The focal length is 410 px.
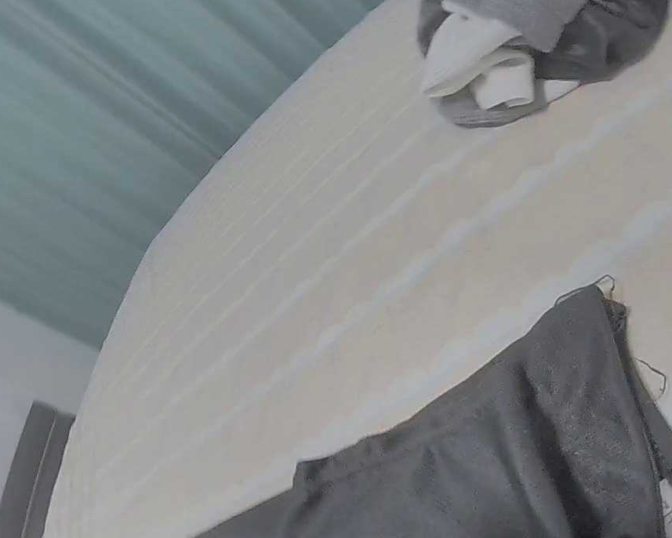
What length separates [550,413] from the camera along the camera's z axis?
0.459 feet

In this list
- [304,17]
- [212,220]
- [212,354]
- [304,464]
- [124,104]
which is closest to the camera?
[304,464]

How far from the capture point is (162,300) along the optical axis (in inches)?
32.94

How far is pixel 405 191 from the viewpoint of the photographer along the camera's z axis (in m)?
0.325

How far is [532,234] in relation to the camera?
0.206 meters

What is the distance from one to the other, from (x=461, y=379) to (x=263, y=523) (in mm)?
159

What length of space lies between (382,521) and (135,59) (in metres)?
1.796

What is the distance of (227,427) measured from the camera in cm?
33.4

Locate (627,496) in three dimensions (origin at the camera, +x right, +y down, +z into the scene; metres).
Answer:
(0.098, 0.073, 0.100)

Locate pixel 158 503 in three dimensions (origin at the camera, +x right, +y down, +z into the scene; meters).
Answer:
(-0.193, 0.233, 0.365)

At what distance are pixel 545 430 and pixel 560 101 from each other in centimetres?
22.9

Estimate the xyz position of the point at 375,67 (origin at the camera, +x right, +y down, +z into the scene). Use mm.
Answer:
(56, -320, 626)

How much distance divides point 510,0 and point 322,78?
735 millimetres

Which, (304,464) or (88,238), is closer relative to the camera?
(304,464)

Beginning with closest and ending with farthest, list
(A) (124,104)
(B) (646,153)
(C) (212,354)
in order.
(B) (646,153)
(C) (212,354)
(A) (124,104)

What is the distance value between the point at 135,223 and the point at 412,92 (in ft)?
5.999

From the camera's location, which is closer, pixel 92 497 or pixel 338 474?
pixel 338 474

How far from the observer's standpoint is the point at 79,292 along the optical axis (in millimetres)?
2219

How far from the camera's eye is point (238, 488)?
0.897 feet

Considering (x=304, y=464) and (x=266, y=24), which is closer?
(x=304, y=464)

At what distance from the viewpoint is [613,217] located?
172mm

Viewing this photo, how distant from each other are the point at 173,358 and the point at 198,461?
0.239 meters

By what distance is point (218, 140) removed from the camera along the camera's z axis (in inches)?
66.39
